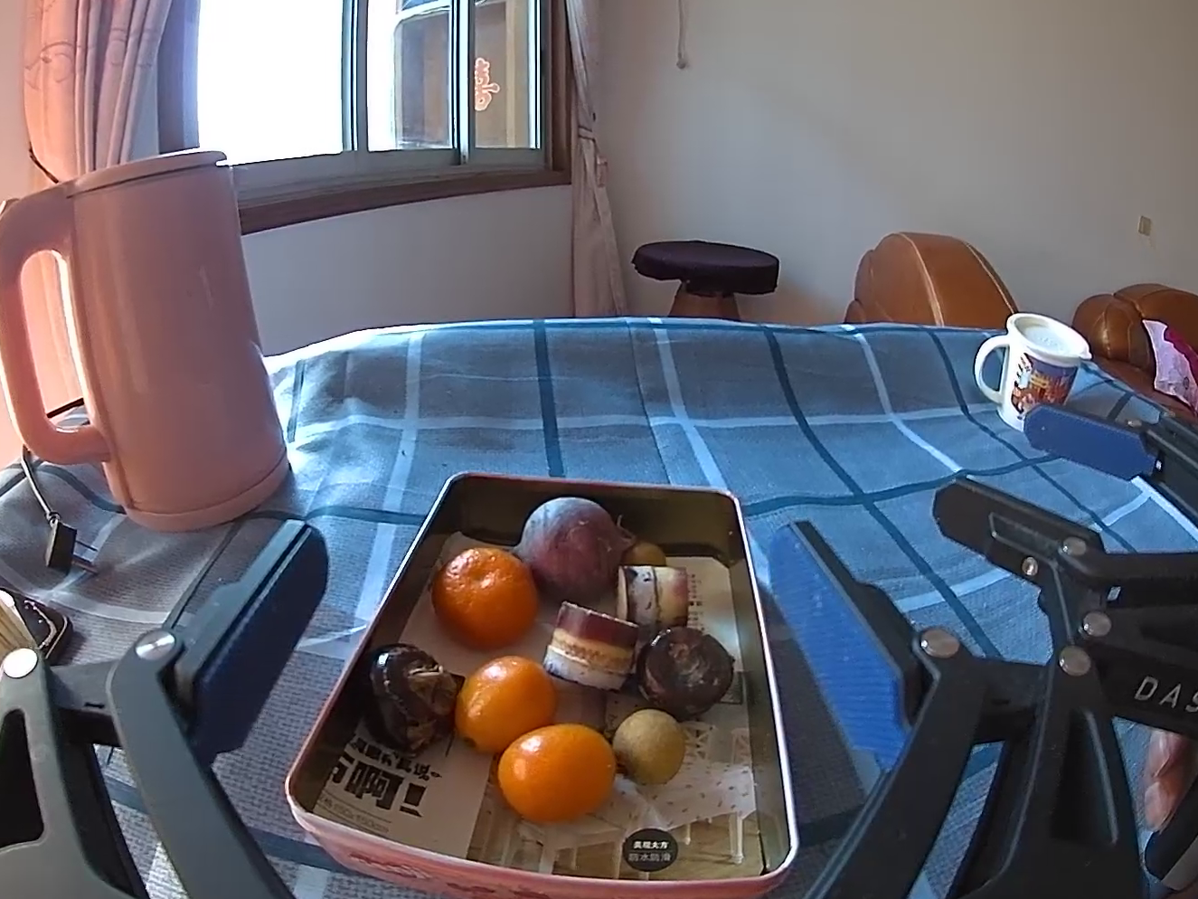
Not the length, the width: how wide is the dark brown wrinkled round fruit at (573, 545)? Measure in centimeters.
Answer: 4.7 centimeters.
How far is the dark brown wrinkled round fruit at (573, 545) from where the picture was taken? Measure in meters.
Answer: 0.238 meters.
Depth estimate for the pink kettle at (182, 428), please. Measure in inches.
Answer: 11.1 inches.
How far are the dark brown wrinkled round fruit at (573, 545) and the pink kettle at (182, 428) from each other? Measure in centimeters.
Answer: 24.2 centimeters.
